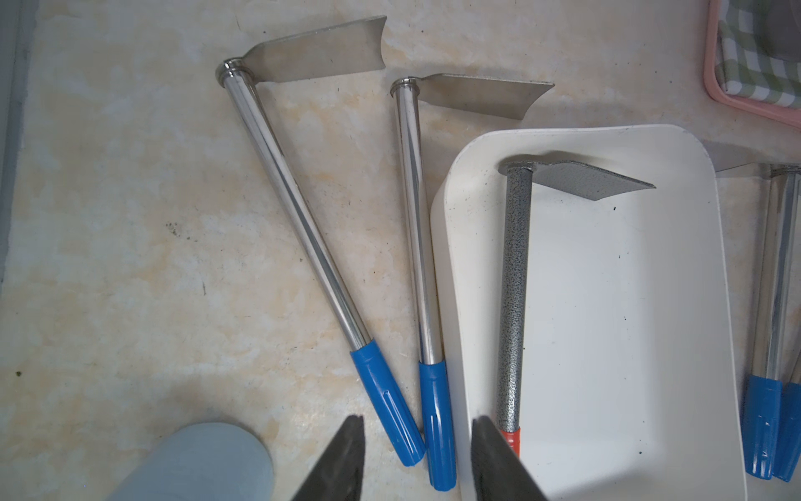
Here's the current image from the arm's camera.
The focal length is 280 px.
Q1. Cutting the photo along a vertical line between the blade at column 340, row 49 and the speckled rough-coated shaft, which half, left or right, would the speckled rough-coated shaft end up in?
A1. right

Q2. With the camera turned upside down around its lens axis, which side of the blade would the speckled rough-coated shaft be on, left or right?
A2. left

